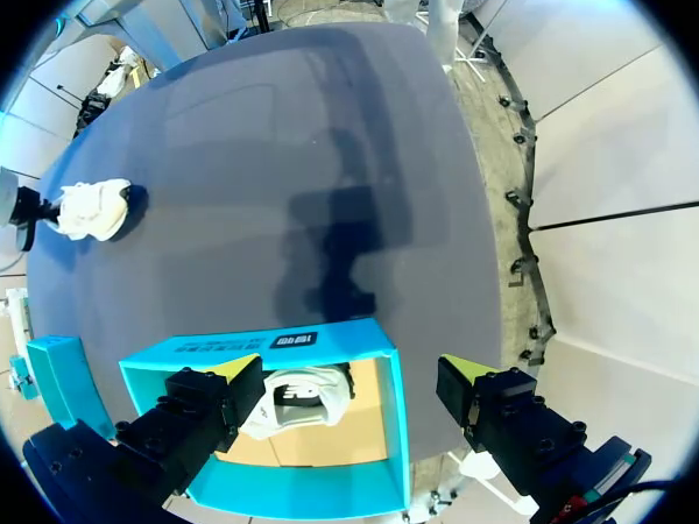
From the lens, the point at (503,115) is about 47.7 in away.
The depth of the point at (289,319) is 14.1 in.
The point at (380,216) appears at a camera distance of 14.5 in.
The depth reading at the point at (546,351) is 43.0 in.
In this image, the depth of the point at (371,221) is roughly 14.5 in.
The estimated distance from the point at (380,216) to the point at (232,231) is 9.1 in.
